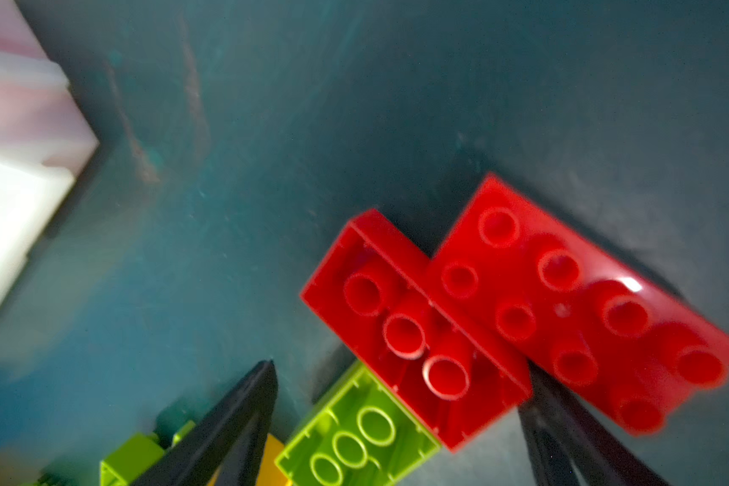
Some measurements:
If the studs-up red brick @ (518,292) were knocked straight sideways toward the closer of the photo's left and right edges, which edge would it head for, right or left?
right

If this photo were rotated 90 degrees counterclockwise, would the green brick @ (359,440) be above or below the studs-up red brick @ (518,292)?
below

